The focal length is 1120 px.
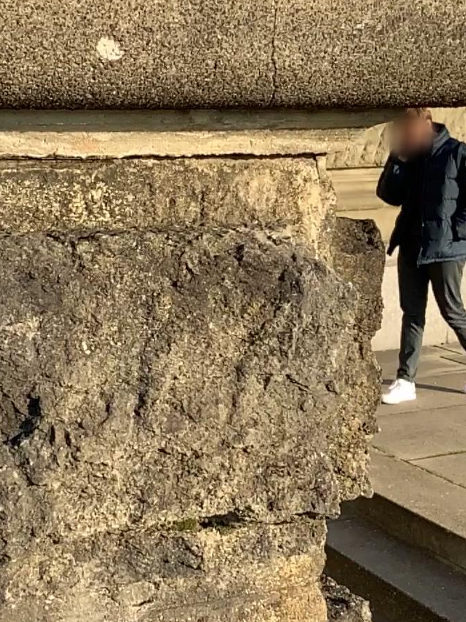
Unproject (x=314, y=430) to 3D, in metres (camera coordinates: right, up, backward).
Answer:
(0.07, -0.11, -1.01)

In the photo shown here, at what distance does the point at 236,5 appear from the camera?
847 mm

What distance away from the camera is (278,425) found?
987 millimetres

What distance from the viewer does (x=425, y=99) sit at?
96cm

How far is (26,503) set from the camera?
884 mm

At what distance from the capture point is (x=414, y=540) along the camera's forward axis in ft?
15.4

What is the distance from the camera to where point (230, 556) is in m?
1.03

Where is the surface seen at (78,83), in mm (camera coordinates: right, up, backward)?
(-115, 170, -824)

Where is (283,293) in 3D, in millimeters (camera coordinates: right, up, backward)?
(43, 15, -968)

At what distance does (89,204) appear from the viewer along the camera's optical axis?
95cm

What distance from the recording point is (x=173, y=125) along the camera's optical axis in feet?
3.30

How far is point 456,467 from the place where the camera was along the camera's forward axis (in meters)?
5.10
